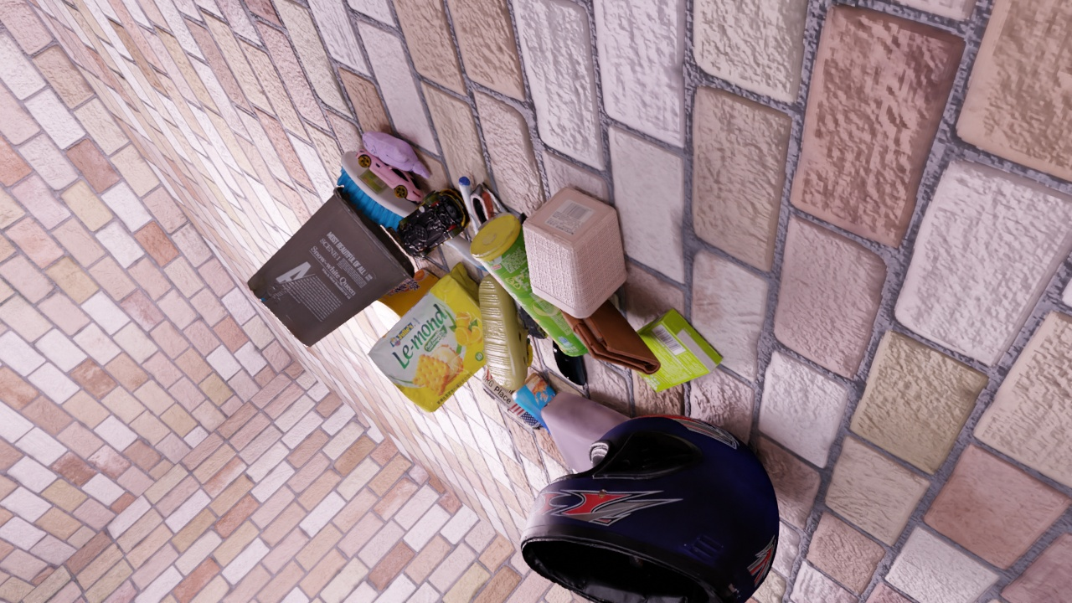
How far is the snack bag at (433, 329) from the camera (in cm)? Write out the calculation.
Edge pixels: (385, 376), (477, 284)
Real size ≈ 22.1 cm
Size in pixels = sqrt((477 - 385)^2 + (376 - 284)^2) = 130 px
Focal length ≈ 770 px
Distance from the camera = focal length * real size / size in pixels = 770 * 22.1 / 130 = 130.9 cm
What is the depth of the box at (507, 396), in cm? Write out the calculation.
Edge pixels: (483, 376), (538, 429)
Real size ≈ 14.5 cm
Size in pixels = sqrt((538 - 483)^2 + (429 - 376)^2) = 76 px
Distance from the camera = focal length * real size / size in pixels = 770 * 14.5 / 76 = 146.9 cm
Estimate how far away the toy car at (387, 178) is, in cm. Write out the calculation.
Edge pixels: (356, 152), (422, 200)
Real size ≈ 12.3 cm
Size in pixels = sqrt((422 - 356)^2 + (200 - 152)^2) = 82 px
Distance from the camera = focal length * real size / size in pixels = 770 * 12.3 / 82 = 115.5 cm
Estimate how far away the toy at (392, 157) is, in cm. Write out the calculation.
Edge pixels: (362, 140), (429, 171)
Real size ≈ 10.6 cm
Size in pixels = sqrt((429 - 362)^2 + (171 - 140)^2) = 74 px
Distance from the camera = focal length * real size / size in pixels = 770 * 10.6 / 74 = 110.3 cm
